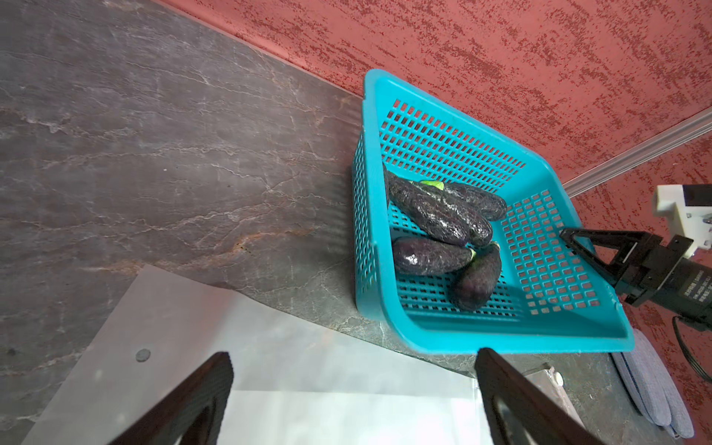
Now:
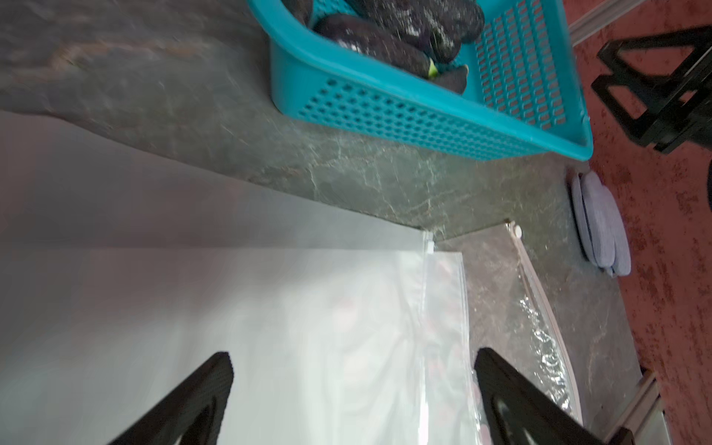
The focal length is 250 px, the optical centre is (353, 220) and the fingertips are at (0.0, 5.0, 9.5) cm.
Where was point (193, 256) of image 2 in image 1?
[297, 400]
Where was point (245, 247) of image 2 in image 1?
[333, 392]
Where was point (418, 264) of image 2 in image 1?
[470, 412]
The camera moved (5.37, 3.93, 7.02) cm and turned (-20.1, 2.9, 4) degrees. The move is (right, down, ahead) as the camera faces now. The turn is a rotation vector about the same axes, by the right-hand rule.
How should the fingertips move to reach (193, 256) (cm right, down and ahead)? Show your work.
Same point in image 1: (297, 400)
Lens distortion: small
Corrected for the turn = (297, 400) rotated by (20.1, -2.9, -4) degrees = (302, 294)
Shift in x = 302 - 193 = 109 px
Pixels from centre = 302 - 353 = -51 px
Depth = (focal length × move right - pixels from centre × move ahead) / shift = (250 × 5.37 - (-51) × 7.02) / 109 = (1342.5 - (-358.02)) / 109 = 1700.52 / 109 = 15.6 cm
Right of the camera = (x - centre x) × depth / focal length = (193 - 353) × 15.6 / 250 = -10.0 cm
Down from the camera = (y - centre y) × depth / focal length = (256 - 220) × 15.6 / 250 = 2.2 cm
Offset = (right, down, depth) - fingertips = (-10.0, 2.2, 15.6) - (0.0, 5.0, 9.5) = (-10.0, -2.8, 6.1) cm
If I closed now, would that point be between the fingertips? no
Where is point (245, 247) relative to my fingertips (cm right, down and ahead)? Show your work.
Same point in image 1: (333, 392)
Lens distortion: small
Corrected for the turn = (333, 392) rotated by (20.1, -2.9, -4) degrees = (332, 286)
Shift in x = 332 - 245 = 87 px
Pixels from centre = 332 - 353 = -21 px
Depth = (focal length × move right - pixels from centre × move ahead) / shift = (250 × 5.37 - (-21) × 7.02) / 87 = (1342.5 - (-147.42)) / 87 = 1489.92 / 87 = 17.1 cm
Right of the camera = (x - centre x) × depth / focal length = (245 - 353) × 17.1 / 250 = -7.4 cm
Down from the camera = (y - centre y) × depth / focal length = (247 - 220) × 17.1 / 250 = 1.8 cm
Offset = (right, down, depth) - fingertips = (-7.4, 1.8, 17.1) - (0.0, 5.0, 9.5) = (-7.4, -3.2, 7.6) cm
If I closed now, would that point be between the fingertips? no
